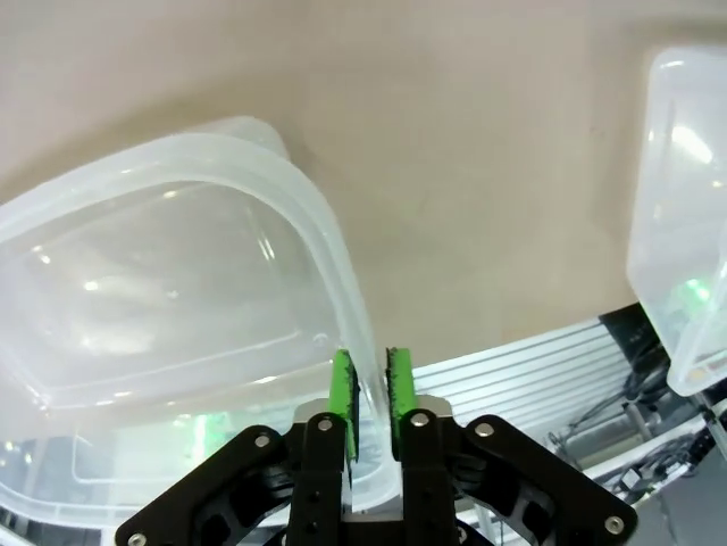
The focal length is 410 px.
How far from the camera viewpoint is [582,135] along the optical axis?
0.19 metres

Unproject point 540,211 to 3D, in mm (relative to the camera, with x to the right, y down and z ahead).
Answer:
(99, -40, 216)

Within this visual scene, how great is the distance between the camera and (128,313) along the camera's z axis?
0.22 metres

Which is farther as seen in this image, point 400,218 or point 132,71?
point 400,218

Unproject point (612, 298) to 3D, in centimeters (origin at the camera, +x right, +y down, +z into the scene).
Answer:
(18.8, 1.3, 27.3)

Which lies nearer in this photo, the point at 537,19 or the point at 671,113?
the point at 537,19

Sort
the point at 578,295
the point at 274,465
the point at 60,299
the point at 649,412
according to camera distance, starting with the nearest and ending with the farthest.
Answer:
the point at 274,465 → the point at 60,299 → the point at 578,295 → the point at 649,412

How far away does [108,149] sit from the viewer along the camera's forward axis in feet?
0.53

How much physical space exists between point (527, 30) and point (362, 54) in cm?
7.7

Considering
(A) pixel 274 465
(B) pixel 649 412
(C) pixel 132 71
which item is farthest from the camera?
(B) pixel 649 412

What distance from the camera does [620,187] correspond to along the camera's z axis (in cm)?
21.2

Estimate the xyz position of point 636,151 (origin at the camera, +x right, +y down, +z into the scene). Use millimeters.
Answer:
(161, -77, 198)

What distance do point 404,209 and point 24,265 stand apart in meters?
0.23

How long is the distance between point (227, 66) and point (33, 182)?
0.399ft

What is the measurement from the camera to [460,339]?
10.77 inches

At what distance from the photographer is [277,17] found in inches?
5.51

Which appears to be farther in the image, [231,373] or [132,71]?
[231,373]

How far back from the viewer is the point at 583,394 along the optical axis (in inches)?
25.03

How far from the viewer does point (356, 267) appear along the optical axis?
225 mm

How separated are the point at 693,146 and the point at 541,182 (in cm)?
12.5

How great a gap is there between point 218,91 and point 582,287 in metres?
0.25

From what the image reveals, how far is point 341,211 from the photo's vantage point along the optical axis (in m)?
0.20

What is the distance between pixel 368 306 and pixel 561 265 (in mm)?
126
